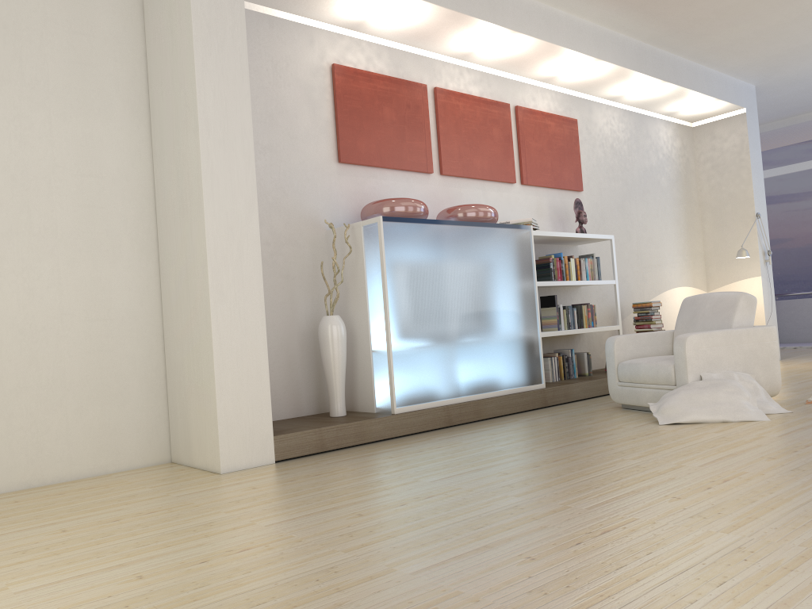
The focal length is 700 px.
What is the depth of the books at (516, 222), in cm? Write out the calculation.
Edge pixels: (498, 222), (538, 228)
Real size ≈ 37.7 cm
Size in the image = √((538 - 498)² + (228 - 222)²) = 40 px
Depth = focal length · real size / size in the image = 700 · 37.7 / 40 = 659.8 cm
